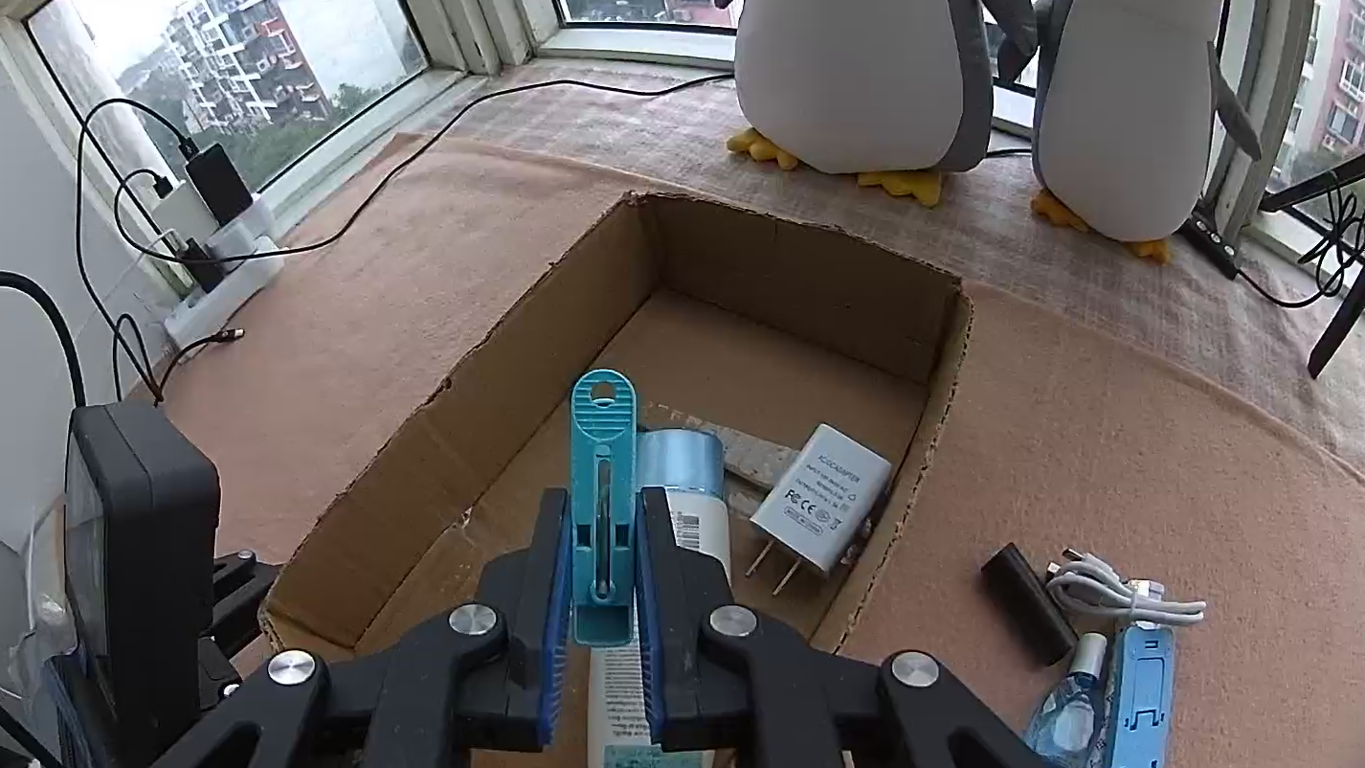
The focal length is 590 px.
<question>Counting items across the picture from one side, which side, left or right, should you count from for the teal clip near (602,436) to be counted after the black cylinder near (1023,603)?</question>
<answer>right</answer>
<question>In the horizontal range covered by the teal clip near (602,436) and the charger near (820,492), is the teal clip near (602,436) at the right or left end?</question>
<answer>left</answer>
